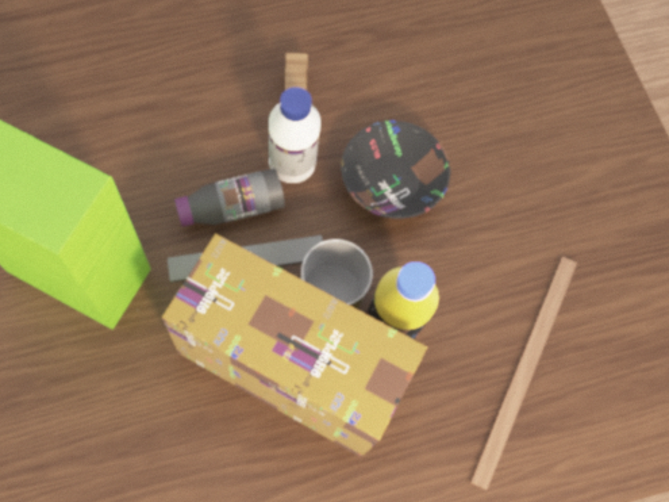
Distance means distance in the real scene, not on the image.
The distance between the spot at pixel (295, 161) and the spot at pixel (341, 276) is 12.8 centimeters.
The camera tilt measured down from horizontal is 68°.
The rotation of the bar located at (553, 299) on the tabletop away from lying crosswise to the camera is 65°.
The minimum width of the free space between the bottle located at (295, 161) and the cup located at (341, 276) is 9.8 centimeters.
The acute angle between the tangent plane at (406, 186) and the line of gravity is 90°.
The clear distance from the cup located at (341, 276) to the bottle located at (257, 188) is 7.0 centimeters.
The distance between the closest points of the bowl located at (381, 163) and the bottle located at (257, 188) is 6.5 centimeters.
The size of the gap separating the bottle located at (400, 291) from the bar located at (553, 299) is 10.3 centimeters.
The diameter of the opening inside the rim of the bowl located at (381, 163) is 11.0 centimeters.
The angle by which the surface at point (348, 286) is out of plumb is 90°.
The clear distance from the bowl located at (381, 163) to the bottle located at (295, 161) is 2.7 centimeters.
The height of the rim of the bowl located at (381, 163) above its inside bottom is 2.4 centimeters.
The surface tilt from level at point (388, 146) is 41°.
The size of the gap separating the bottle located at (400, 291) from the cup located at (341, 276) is 0.7 centimeters.
